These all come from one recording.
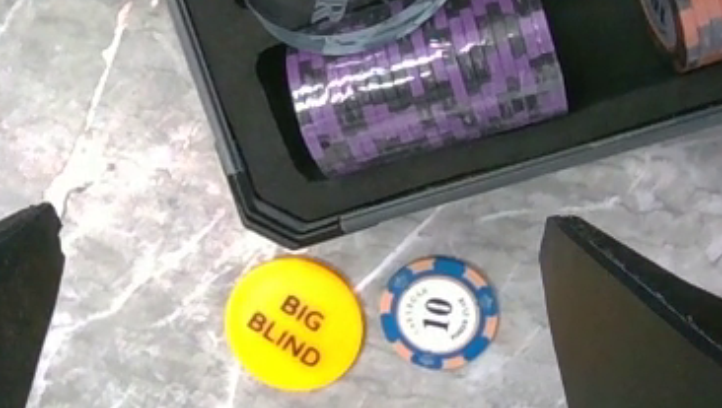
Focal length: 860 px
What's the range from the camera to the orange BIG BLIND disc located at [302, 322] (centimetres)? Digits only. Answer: 30.4
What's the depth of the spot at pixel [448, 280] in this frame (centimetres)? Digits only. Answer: 29.6
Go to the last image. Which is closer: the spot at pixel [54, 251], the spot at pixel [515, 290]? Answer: spot at pixel [54, 251]
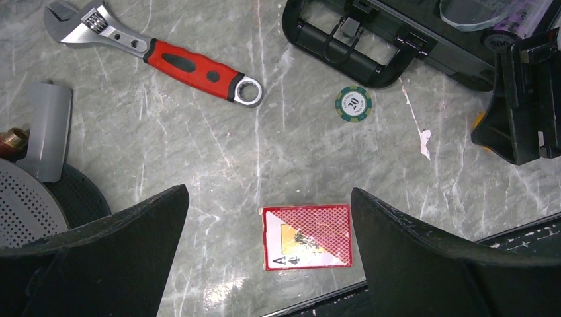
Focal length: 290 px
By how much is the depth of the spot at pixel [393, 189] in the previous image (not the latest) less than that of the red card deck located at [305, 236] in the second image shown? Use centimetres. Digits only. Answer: 5.3
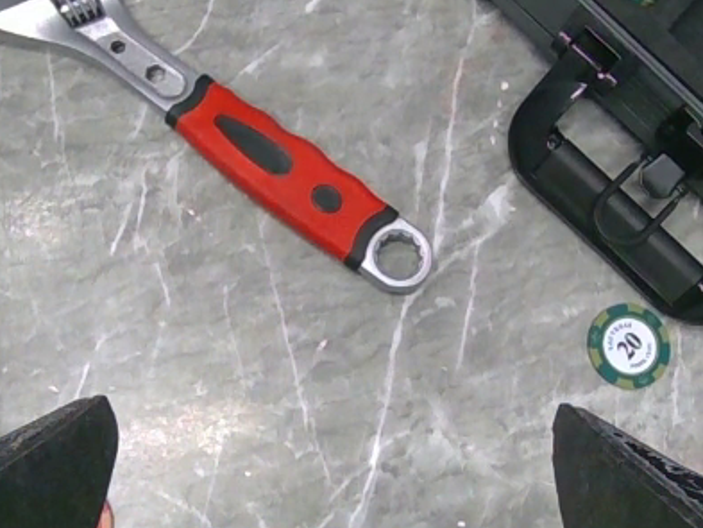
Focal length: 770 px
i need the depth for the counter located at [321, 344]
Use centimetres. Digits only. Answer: 34.1
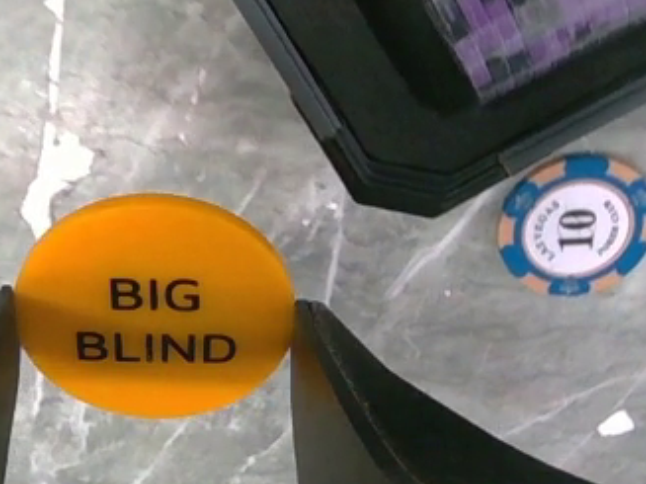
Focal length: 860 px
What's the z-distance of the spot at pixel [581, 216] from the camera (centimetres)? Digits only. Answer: 23.4
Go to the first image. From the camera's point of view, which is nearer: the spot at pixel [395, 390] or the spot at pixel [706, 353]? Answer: spot at pixel [706, 353]
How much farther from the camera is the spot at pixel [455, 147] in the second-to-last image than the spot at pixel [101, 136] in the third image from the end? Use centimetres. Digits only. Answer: 5.5
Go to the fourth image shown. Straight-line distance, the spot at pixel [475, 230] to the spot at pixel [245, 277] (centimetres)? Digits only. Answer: 10.9
